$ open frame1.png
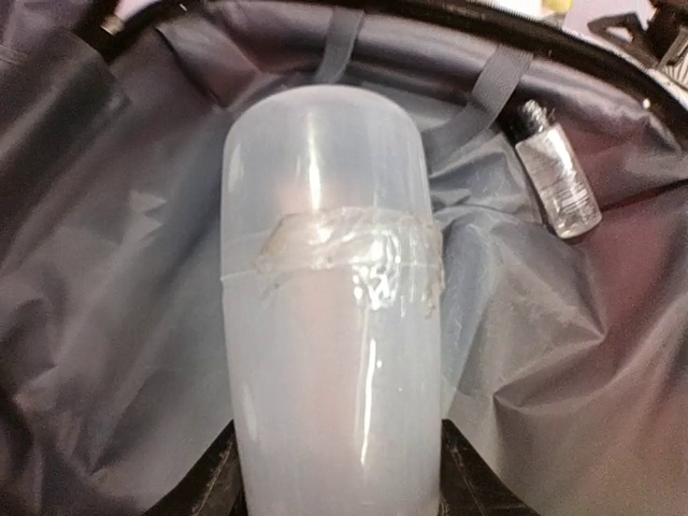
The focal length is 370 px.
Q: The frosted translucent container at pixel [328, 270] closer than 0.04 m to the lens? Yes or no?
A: no
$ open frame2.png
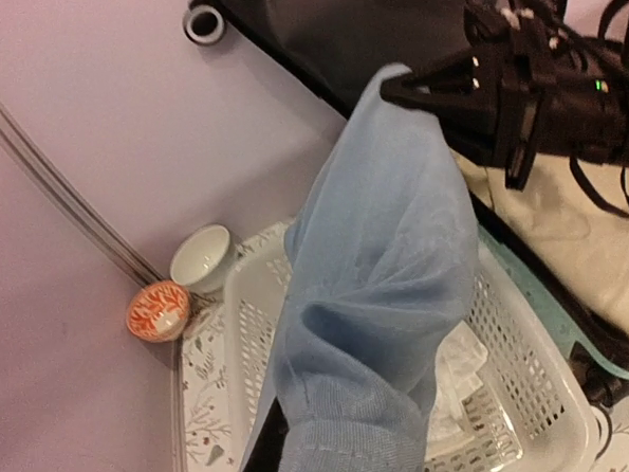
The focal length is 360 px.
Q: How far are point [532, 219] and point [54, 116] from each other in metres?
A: Roughly 0.617 m in a straight line.
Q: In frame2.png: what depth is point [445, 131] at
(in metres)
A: Its depth is about 0.210 m.
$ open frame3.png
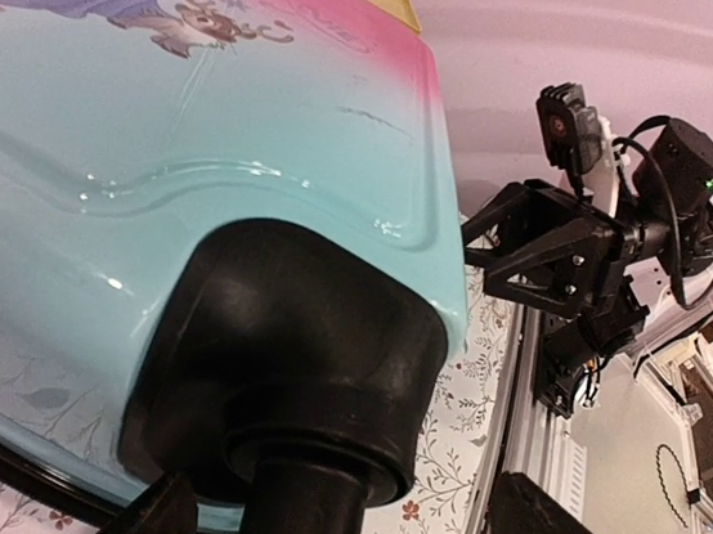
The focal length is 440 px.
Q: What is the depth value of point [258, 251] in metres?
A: I'd estimate 0.089 m.
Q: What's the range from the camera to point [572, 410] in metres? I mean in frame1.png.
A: I'd say 0.139 m.
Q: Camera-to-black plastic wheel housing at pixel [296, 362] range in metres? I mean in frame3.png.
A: I'd estimate 0.084 m.
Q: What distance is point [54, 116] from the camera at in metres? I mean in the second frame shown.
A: Its depth is about 0.414 m.
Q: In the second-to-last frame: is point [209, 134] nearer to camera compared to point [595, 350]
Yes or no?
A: no
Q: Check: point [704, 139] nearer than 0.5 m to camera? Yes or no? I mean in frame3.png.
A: yes
